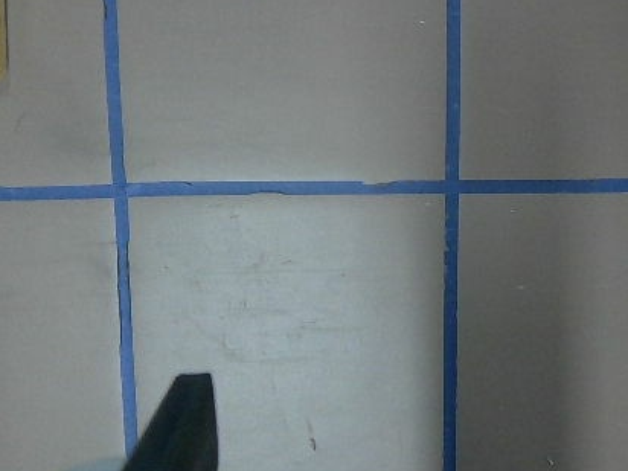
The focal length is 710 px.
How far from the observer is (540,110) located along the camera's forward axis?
490 mm

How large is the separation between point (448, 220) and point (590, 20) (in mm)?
172

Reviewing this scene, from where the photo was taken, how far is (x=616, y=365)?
1.641 ft

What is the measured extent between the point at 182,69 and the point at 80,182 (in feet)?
0.362

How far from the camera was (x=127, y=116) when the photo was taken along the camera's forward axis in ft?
1.699

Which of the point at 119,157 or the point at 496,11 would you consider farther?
the point at 119,157

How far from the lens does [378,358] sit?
0.516 metres

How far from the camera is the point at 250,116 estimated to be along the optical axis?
51.0 cm

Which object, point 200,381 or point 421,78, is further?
point 421,78

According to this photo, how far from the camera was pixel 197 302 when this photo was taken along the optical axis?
20.66 inches

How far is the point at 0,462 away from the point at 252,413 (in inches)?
7.57

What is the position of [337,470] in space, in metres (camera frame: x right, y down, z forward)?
(0.018, 0.173, 0.526)

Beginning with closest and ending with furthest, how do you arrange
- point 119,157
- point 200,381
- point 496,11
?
1. point 200,381
2. point 496,11
3. point 119,157

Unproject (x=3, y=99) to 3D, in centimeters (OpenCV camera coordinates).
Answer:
(-22.3, -9.8, 52.5)

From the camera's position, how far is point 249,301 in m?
0.521

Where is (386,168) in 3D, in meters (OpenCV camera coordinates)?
(0.052, -0.048, 0.504)

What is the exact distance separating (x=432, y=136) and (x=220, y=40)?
0.543ft

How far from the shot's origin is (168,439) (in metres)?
0.122

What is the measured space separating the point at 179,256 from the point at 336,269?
114 mm

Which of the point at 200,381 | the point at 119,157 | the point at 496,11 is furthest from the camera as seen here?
the point at 119,157

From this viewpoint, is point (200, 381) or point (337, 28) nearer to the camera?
point (200, 381)

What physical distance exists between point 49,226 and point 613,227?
1.337 feet

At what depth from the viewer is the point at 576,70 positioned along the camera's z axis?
0.486 m
